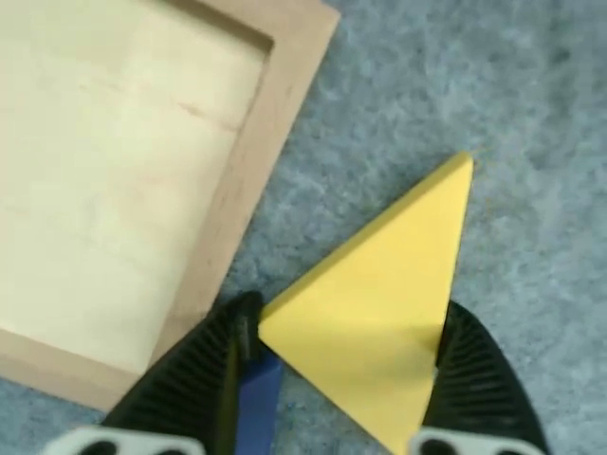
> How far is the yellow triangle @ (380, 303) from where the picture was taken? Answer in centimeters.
10.2 cm
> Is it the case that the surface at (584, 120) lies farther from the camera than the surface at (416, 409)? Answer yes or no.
no
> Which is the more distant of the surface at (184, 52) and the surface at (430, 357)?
the surface at (430, 357)
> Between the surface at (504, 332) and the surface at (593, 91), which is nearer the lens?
the surface at (593, 91)
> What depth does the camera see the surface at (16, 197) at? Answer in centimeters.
10.2 cm
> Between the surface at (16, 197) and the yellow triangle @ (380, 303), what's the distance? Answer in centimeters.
9.0 cm
